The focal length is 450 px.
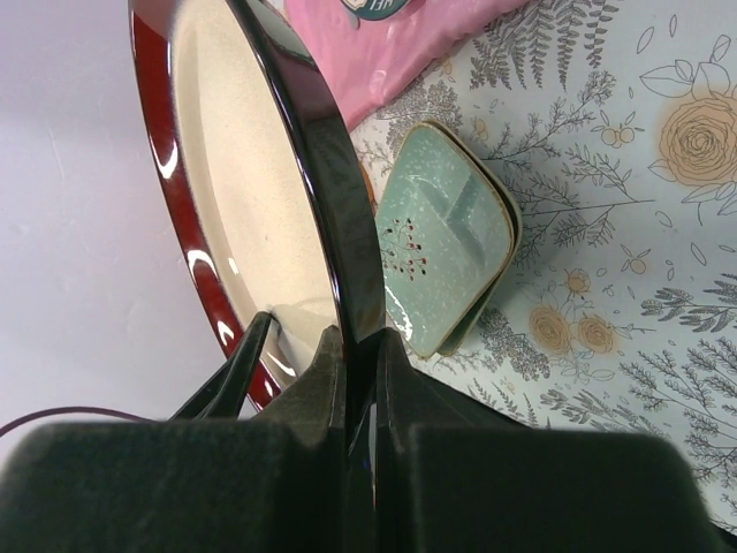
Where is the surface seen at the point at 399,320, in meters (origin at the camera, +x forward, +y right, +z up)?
(0.471, 0.031, -0.041)

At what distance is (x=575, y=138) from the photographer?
10.68 inches

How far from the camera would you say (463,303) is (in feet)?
1.224

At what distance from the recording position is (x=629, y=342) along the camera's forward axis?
28.8 centimetres

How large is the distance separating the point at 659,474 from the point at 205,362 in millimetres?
925

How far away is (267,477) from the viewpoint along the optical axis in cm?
3.5

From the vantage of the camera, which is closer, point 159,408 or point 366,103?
point 366,103

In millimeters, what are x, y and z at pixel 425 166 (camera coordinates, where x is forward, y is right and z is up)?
(373, 47, 95)

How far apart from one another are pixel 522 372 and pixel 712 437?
0.492 feet

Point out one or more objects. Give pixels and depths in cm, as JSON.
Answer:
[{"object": "maroon-rimmed cream round ceramic plate", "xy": [230, 184], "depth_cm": 20.4}, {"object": "pale green divided rectangular tray", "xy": [449, 254], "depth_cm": 38.6}]

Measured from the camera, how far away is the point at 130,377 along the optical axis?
2.708 feet

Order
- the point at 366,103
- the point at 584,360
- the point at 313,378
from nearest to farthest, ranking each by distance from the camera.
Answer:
the point at 313,378, the point at 584,360, the point at 366,103

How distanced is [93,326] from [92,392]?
0.120 meters

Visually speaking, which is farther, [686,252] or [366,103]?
[366,103]

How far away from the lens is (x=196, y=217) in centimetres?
25.1

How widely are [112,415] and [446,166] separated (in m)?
0.782

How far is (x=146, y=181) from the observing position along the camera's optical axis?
0.792m

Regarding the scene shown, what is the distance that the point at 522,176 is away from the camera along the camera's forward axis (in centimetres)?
31.8
